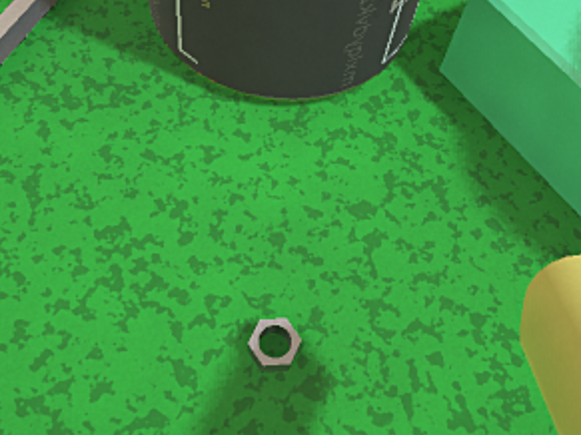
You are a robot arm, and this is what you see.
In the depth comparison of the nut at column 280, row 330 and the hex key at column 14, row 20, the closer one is the nut.
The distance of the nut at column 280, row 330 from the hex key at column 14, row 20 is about 10 centimetres.
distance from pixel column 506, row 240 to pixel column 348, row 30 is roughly 6 centimetres
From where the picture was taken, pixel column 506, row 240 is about 18 centimetres away.
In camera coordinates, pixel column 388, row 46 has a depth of 18 centimetres.
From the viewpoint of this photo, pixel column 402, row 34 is 19 centimetres away.
